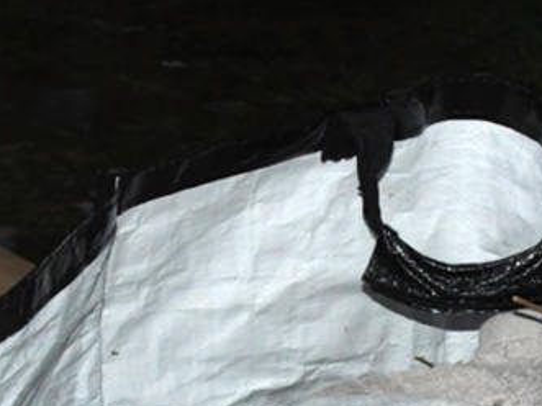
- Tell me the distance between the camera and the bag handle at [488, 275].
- ~110.5 centimetres
